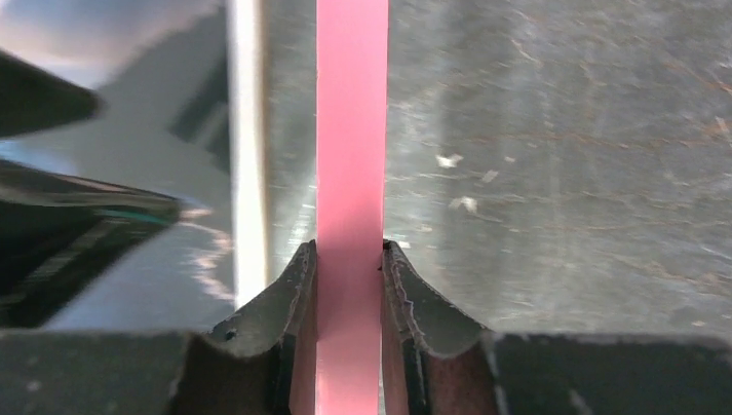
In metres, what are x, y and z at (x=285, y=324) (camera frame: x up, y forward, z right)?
(-0.021, 0.081, -0.015)

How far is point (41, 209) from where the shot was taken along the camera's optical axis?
14.0 centimetres

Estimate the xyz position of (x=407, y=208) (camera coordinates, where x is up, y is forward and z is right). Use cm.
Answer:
(0.0, 24.4, 2.2)

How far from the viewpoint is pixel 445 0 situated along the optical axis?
22.2cm

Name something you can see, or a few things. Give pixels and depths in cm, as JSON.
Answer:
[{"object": "pink bar", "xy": [352, 107], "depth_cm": 12.6}]

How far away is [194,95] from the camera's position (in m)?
0.263

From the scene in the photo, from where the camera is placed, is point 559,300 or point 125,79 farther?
point 125,79

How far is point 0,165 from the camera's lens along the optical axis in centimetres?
11.8

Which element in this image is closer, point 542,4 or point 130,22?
point 542,4

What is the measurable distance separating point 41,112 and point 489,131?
22.5 centimetres

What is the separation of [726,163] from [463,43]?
0.132 metres

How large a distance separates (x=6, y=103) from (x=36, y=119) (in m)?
0.015

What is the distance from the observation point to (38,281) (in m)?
0.153

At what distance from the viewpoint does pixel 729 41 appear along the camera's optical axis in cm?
19.6

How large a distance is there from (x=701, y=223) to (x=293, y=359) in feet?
0.707

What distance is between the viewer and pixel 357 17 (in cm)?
12.4

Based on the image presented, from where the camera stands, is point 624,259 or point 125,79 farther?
point 125,79

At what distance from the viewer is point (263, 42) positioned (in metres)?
0.249
